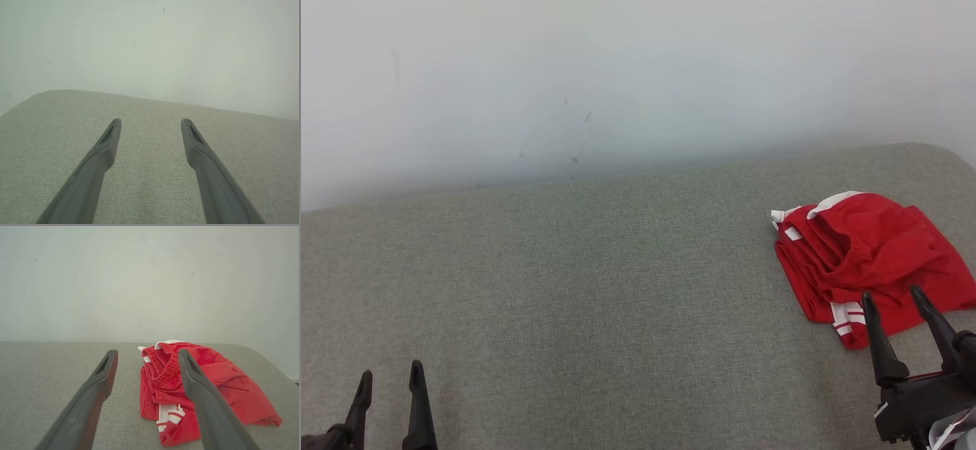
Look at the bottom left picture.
In this photo, of point 153,275 and the garment located at 227,388, the more distant one is point 153,275.
From the viewpoint of this photo, point 17,392 is 27.2 cm away.
As for point 141,296 and point 38,389, the farther away is point 141,296.
Point 190,423 has a depth from the camera of 20.6 cm.
The z-distance from the camera to point 132,405 is 25.2 cm.
